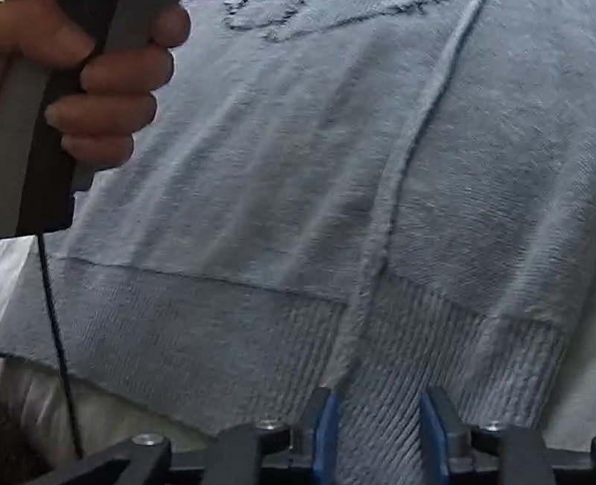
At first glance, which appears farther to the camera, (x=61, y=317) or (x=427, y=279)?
(x=61, y=317)

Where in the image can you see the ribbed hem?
(430, 340)

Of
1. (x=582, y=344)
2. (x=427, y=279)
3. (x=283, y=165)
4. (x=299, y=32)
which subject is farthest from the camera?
(x=299, y=32)

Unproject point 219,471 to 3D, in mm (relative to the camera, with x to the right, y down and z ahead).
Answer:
(-13, 34, 78)

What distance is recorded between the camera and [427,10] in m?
0.245

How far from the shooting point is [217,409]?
0.620 ft

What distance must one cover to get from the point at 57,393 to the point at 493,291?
20.5 cm

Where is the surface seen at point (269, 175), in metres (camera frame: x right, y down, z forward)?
(-0.013, -0.029, 0.238)

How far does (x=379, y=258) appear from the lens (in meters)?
0.182

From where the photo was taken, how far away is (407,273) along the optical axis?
17.3cm

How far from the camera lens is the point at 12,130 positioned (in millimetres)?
178

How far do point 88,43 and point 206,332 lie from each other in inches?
4.55

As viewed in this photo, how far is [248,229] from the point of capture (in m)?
0.227

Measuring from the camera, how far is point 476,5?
8.83 inches

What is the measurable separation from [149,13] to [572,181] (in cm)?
15.9

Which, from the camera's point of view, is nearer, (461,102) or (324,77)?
(461,102)

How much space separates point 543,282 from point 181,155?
19.8 centimetres

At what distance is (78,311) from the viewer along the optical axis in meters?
0.263
